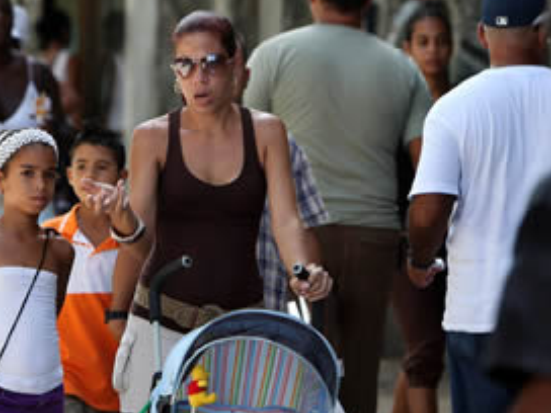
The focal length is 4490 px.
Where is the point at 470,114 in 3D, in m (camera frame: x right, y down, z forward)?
(0.57, -0.27, 13.01)

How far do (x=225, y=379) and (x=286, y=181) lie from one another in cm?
120

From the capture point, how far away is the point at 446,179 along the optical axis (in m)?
13.1

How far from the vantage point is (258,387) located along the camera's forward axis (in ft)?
40.6

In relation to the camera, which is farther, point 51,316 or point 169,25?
point 169,25

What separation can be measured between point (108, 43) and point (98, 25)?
2.46ft

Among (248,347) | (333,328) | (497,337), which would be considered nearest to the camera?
(497,337)

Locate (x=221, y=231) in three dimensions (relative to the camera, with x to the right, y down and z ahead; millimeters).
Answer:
(-159, 75, 13304)

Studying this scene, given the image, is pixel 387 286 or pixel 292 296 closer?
pixel 292 296

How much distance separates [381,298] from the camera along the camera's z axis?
16.3m

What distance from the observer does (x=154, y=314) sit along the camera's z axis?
40.8 feet

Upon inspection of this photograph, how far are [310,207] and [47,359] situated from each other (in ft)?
6.21

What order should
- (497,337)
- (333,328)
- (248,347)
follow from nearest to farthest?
(497,337), (248,347), (333,328)

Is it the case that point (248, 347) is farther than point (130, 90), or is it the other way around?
point (130, 90)

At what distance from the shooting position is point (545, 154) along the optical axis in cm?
1308

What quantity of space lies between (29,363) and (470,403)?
158 centimetres

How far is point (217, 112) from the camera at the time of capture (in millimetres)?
13348

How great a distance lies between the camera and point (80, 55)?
123 feet

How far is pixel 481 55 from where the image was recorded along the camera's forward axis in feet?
71.5

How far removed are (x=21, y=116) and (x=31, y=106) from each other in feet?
0.30

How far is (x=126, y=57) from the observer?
3379cm

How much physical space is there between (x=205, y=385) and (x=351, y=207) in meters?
4.11

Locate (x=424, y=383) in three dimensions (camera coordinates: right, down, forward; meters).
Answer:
(0.60, 0.72, 18.14)
